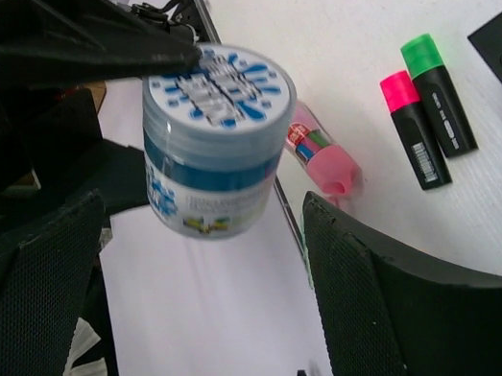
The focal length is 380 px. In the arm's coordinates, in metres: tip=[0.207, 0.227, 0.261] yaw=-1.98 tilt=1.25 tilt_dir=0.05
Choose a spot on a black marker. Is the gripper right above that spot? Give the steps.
Black marker: at (433, 82)
Spot straight below the gripper: (224, 197)
Gap right in the image: about -0.005 m (measured in the arm's xy plane; from this camera angle, the point appears right of the landing spot)
Gap up in the image: about 0.097 m
Image right, in the arm's axes = (cos(yaw), sin(yaw)) = (cos(-1.98), sin(-1.98)) = (-0.398, -0.917)
Image up, in the arm's axes = (-sin(yaw), cos(yaw)) = (0.917, -0.398)
Move = gap right * image right + gap up * image up = -0.005 * (-0.398, -0.917) + 0.097 * (0.917, -0.398) = (0.091, -0.034) m
Goal = tip + move = (0.207, 0.227) + (0.091, -0.034) = (0.298, 0.193) m
Distance to move = sqrt(0.091^2 + (-0.034)^2) = 0.097 m
Lined up (within 0.02 m)? 0.097 >= 0.02, so no
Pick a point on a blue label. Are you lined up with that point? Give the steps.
Blue label: at (204, 180)
Spot straight below the gripper: (224, 197)
Gap right in the image: about -0.001 m
Gap up in the image: about 0.006 m
Image right, in the arm's axes = (cos(yaw), sin(yaw)) = (cos(-1.98), sin(-1.98)) = (-0.398, -0.917)
Image up, in the arm's axes = (-sin(yaw), cos(yaw)) = (0.917, -0.398)
Move = gap right * image right + gap up * image up = -0.001 * (-0.398, -0.917) + 0.006 * (0.917, -0.398) = (0.006, -0.001) m
Goal = tip + move = (0.207, 0.227) + (0.006, -0.001) = (0.213, 0.226) m
Distance to move = sqrt(0.006^2 + (-0.001)^2) = 0.006 m
Lined up (within 0.02 m)? 0.006 < 0.02, so yes
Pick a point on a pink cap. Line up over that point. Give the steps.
Pink cap: at (398, 91)
Spot straight below the gripper: (224, 197)
Gap right in the image: about -0.034 m (measured in the arm's xy plane; from this camera angle, the point appears right of the landing spot)
Gap up in the image: about 0.096 m
Image right, in the arm's axes = (cos(yaw), sin(yaw)) = (cos(-1.98), sin(-1.98)) = (-0.398, -0.917)
Image up, in the arm's axes = (-sin(yaw), cos(yaw)) = (0.917, -0.398)
Move = gap right * image right + gap up * image up = -0.034 * (-0.398, -0.917) + 0.096 * (0.917, -0.398) = (0.102, -0.007) m
Goal = tip + move = (0.207, 0.227) + (0.102, -0.007) = (0.309, 0.220) m
Distance to move = sqrt(0.102^2 + (-0.007)^2) = 0.102 m
Already lined up (within 0.02 m)? 0.102 >= 0.02, so no
